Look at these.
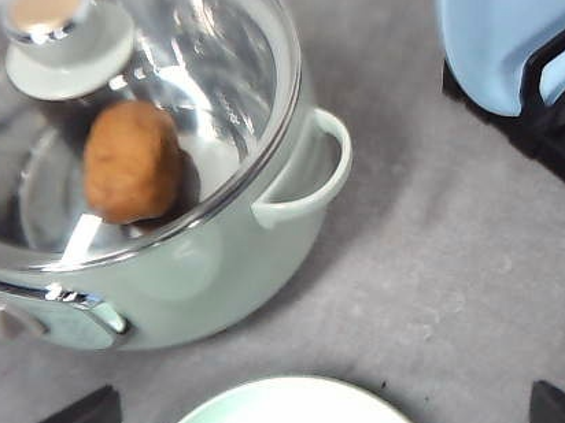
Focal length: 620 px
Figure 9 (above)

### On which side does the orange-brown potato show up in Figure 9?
left

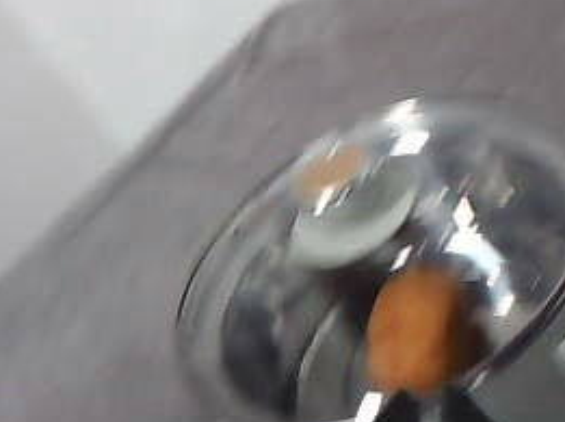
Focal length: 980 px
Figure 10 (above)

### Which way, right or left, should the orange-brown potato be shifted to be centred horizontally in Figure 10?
left

